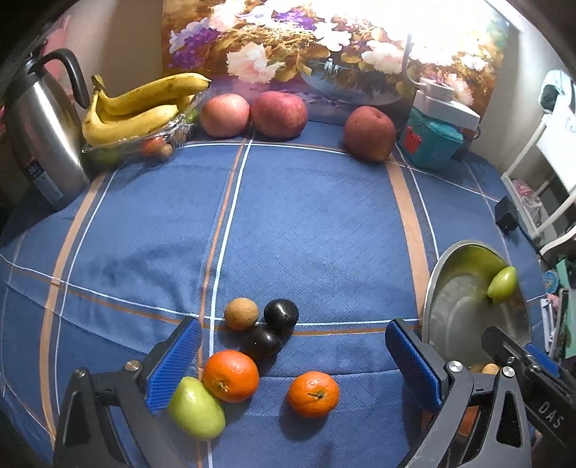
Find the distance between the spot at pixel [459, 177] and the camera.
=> approximately 30.8 cm
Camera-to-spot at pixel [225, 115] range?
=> approximately 24.1 cm
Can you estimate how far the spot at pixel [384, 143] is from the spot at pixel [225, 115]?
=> approximately 21.2 cm
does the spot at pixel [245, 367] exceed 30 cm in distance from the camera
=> no
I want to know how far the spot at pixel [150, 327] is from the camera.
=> approximately 15.7 cm
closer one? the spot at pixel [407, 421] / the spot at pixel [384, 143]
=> the spot at pixel [407, 421]
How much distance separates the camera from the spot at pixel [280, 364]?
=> approximately 15.9 cm
